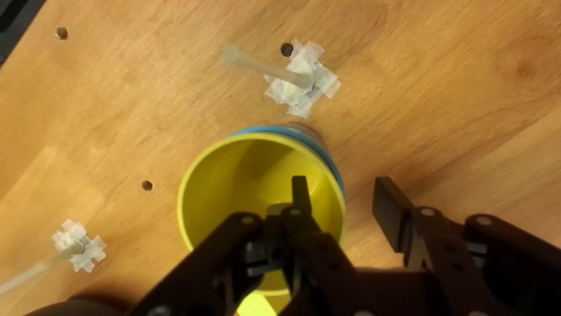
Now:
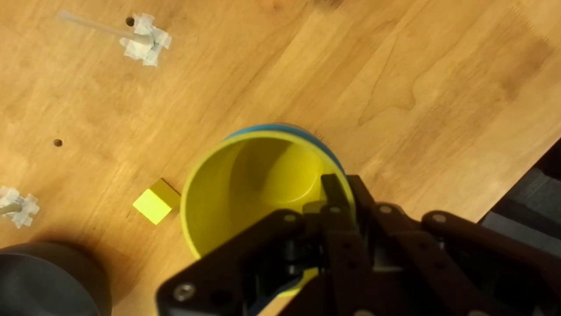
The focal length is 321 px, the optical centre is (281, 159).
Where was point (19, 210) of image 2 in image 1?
[82, 252]
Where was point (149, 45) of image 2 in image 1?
[304, 89]
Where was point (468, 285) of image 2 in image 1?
on the gripper
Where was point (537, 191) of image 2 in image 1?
out of view
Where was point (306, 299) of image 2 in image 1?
on the gripper
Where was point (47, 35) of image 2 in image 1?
[167, 45]
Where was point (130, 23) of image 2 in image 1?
[286, 53]
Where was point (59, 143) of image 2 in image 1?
[149, 186]
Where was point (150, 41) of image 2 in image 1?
[309, 83]
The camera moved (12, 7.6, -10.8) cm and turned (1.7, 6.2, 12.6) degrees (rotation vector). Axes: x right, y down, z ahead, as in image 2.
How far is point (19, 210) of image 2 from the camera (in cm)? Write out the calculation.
In image 1: (82, 252)
Lens distortion: small
Without the rotation = (82, 252) rotated by (-1.7, -6.2, -12.6) degrees = (57, 319)
Shift in y = 319 - 210 = 109 px
Pixels from centre = 319 - 159 = 160 px
Depth = (focal length * move down - pixels from centre * move ahead) / shift = (321 * 7.6 - 160 * (-10.8)) / 109 = (2439.6 - (-1728)) / 109 = 4167.6 / 109 = 38.2 cm
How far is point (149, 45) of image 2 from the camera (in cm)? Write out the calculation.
In image 1: (304, 89)
Lens distortion: small
Without the rotation = (304, 89) rotated by (-1.7, -6.2, -12.6) degrees = (255, 99)
Shift in x = 255 - 149 = 106 px
Pixels from centre = 255 - 281 = -26 px
Depth = (focal length * move right - pixels from centre * move ahead) / shift = (321 * 12 - (-26) * (-10.8)) / 106 = (3852 - 280.8) / 106 = 3571.2 / 106 = 33.7 cm
